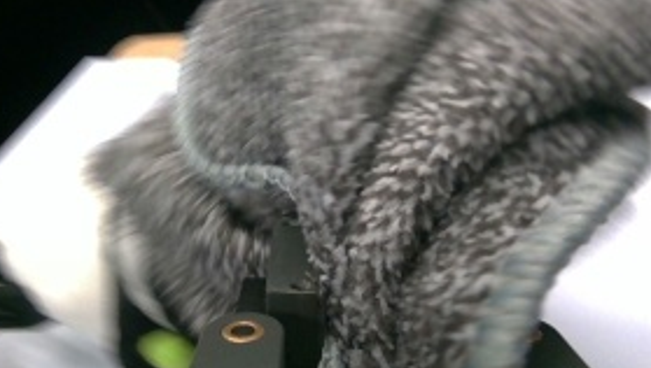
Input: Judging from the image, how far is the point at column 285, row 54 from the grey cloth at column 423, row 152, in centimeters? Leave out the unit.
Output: 3.1
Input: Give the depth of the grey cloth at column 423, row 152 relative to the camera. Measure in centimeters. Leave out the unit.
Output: 6.7
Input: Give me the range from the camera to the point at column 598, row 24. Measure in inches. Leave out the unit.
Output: 2.6
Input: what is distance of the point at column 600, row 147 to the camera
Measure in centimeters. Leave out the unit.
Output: 6.8
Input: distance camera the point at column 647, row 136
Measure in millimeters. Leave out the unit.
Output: 68
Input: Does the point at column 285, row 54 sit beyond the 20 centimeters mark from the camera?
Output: no
